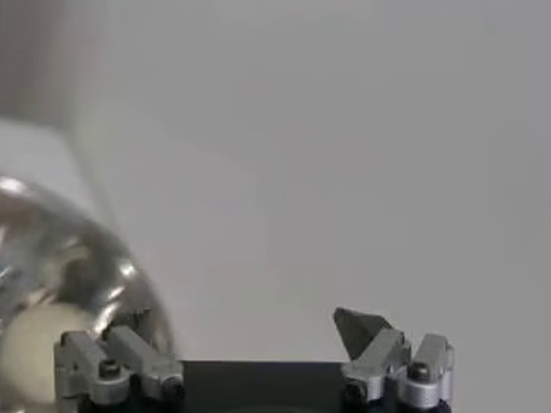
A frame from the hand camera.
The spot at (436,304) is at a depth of 0.385 meters.
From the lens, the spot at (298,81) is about 0.465 meters away.
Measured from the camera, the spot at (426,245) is 0.391 meters away.
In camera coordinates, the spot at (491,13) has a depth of 0.369 meters.
